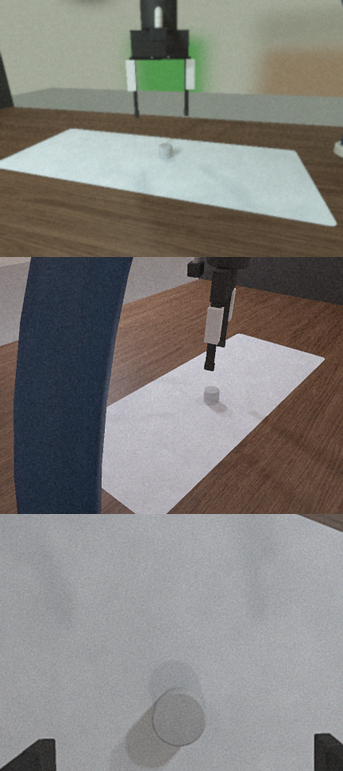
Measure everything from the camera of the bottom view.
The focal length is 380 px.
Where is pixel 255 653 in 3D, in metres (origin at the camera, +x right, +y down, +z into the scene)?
(0.056, 0.008, 0.251)

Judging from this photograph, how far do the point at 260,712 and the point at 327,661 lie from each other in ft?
0.187

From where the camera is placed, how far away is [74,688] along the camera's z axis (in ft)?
0.852

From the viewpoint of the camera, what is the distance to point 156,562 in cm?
25.5

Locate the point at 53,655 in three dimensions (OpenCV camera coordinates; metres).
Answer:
(-0.078, 0.008, 0.260)

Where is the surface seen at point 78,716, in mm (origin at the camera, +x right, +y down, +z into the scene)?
(-62, 50, 260)

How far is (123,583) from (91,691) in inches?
2.96

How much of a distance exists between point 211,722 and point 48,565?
0.151 meters

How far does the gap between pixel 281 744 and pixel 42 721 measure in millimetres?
161

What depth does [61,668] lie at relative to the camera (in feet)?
0.854

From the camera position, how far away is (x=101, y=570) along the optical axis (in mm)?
257

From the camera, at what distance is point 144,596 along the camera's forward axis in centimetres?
25.6

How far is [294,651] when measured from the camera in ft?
0.817

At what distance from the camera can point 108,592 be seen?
257 mm

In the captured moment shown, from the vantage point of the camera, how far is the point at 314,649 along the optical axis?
248 mm

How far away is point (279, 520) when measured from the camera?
9.79 inches
